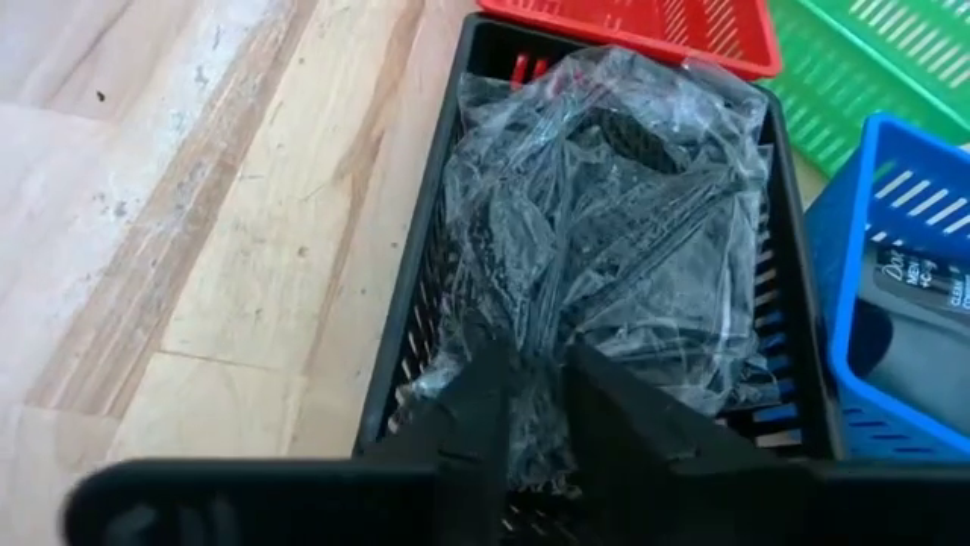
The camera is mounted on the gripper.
- Compute the depth of the dark grey oblong bottle in camera coordinates.
- roughly 6.2 inches
- From the jaws, how far left or right is the blue basket at (894, 199)?
- 5.6 inches right
- What side-to-side motion aligns the claw with the dark grey oblong bottle?
- 5.0 inches right
- How far must the arm move sideways so the gripper is aligned with the green basket at (873, 52)?
- 5.4 inches right
- How far left/right, up/down and in/out from the fingertips is the black basket at (503, 47)?
- 0.2 inches left, then 2.8 inches up, then 3.5 inches forward
- In the gripper's frame of reference, is the green basket at (873, 52) up or down from the jaws' axis, and how much?
- 2.8 inches up
- I'd like to know the vertical offset, gripper frame, from my fingers' line to the blue basket at (894, 199).
- 0.8 inches up
